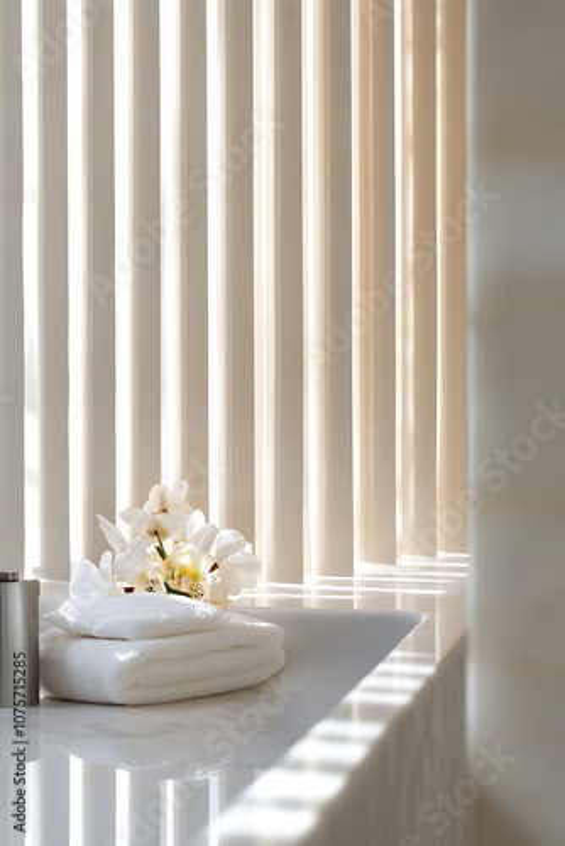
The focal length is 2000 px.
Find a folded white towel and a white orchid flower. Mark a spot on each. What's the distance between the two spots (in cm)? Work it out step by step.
Folded white towel: at (161, 664), depth ≈ 198.5 cm
White orchid flower: at (225, 562), depth ≈ 226.7 cm
Offset across the image ≈ 9.8 cm
Depth offset = 226.7 − 198.5 = 28.2 cm
Straight-line distance = √(offset across the image² + depth offset²) = √(9.8² + 28.2²) = 29.9 cm
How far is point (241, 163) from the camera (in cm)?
253.0
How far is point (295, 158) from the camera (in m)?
2.568
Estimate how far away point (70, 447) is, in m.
2.434
